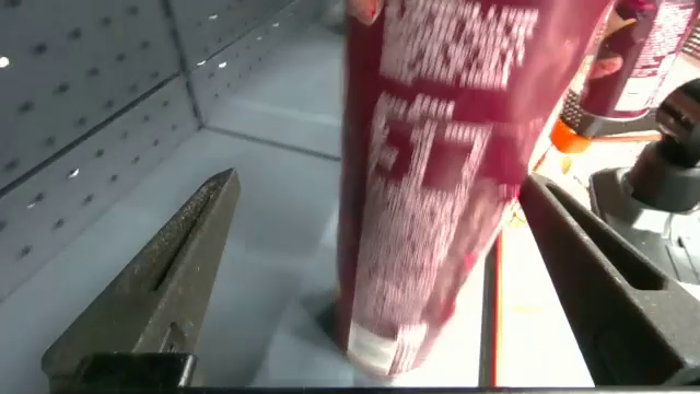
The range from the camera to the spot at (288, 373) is 186 millimeters.
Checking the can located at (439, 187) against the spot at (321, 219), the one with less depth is the can located at (439, 187).
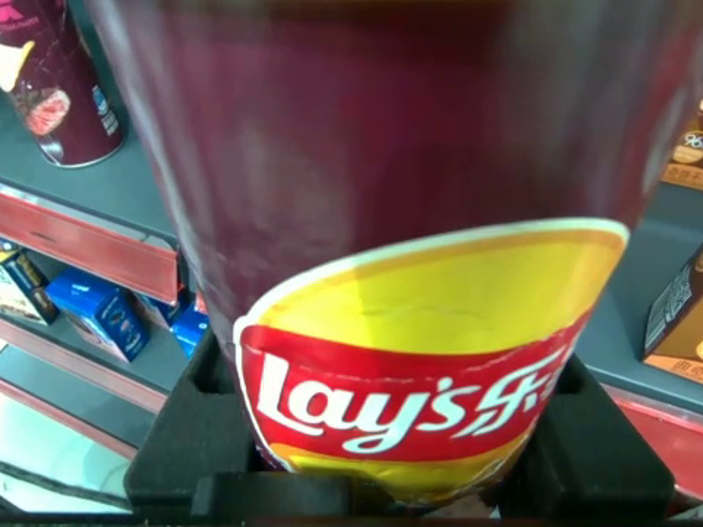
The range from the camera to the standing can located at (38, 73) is 308 millimeters.
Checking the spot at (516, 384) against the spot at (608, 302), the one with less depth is the spot at (516, 384).
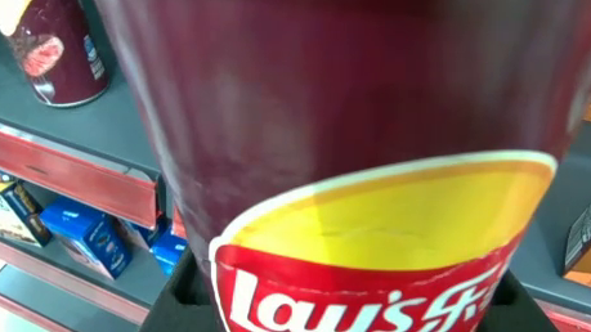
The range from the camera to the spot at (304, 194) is 49 millimeters.
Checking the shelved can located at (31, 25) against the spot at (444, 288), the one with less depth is the spot at (444, 288).
